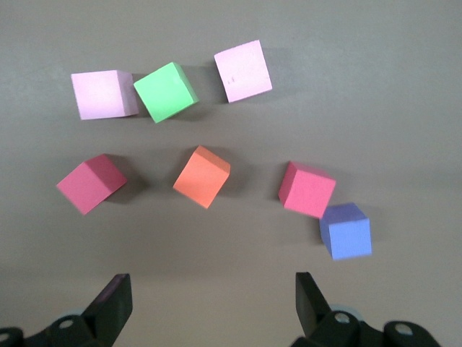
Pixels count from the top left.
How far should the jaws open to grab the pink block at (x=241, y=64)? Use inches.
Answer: around 2.4 inches
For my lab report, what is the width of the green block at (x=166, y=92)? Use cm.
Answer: around 6.5 centimeters
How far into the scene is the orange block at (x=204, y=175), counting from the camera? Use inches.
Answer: around 15.6 inches
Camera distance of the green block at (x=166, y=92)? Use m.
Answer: around 0.367 meters
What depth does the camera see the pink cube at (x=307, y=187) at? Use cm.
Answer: around 39.6 centimeters
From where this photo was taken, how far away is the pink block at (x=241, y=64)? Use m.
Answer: around 0.356 meters
